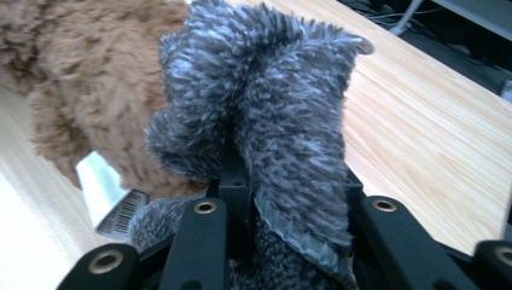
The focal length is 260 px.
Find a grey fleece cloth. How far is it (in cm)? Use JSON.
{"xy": [256, 63], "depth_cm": 8.1}
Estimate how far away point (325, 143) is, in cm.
7.2
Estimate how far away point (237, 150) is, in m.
0.090
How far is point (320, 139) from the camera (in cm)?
7.3
